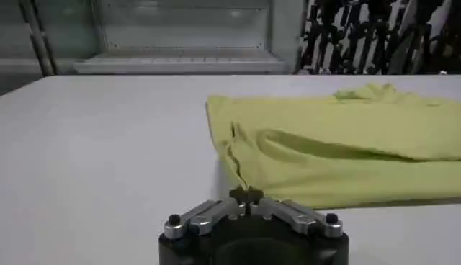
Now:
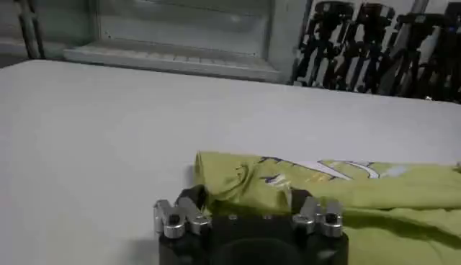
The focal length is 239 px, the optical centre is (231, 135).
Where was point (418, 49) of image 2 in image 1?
[428, 22]
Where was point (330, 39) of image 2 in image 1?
[334, 23]
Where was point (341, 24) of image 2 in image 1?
[343, 7]
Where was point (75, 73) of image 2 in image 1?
[86, 85]
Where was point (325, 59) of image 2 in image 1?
[329, 44]
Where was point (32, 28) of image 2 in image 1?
[44, 46]
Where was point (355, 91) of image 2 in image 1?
[364, 73]
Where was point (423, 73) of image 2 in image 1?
[436, 46]
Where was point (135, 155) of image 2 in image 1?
[147, 156]
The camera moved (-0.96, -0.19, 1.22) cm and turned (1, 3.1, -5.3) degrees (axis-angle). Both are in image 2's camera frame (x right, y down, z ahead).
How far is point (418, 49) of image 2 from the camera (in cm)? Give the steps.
Match in image 1: (428, 22)
Lens distortion: small
Corrected for the turn = (428, 22) rotated by (-1, -3.1, 5.3) degrees = (415, 49)
Shift in x = 415 - 418 = -3 px, too small to triangulate
Depth by eye ≈ 128.0 cm
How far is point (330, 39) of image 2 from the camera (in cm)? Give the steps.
Match in image 1: (334, 23)
Lens distortion: small
Corrected for the turn = (334, 23) rotated by (-1, -3.1, 5.3) degrees = (328, 40)
Shift in x = 328 - 330 = -2 px, too small to triangulate
Depth by eye ≈ 114.4 cm
